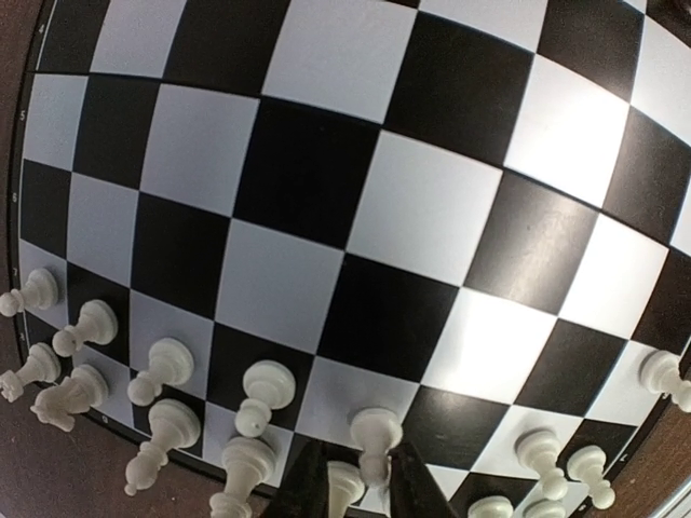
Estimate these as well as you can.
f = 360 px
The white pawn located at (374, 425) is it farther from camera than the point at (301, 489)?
yes
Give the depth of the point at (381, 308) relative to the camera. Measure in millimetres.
about 95 mm
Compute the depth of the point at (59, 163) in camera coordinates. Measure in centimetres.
about 9.1 cm
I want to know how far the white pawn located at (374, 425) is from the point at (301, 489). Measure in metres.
about 0.037 m
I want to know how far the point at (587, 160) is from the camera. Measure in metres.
about 0.080 m
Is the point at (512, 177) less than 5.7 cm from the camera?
no
